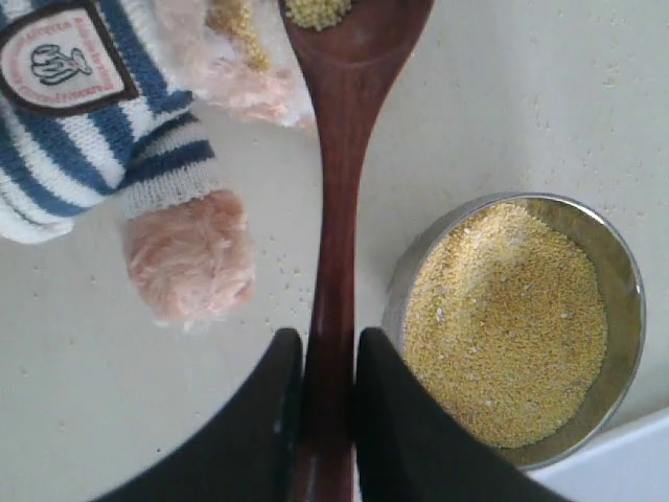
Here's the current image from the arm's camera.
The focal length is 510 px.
Which is closer, the wooden spoon near (351, 62) or the metal bowl near (566, 214), to the gripper fingertips? Tell me briefly. The wooden spoon is nearer.
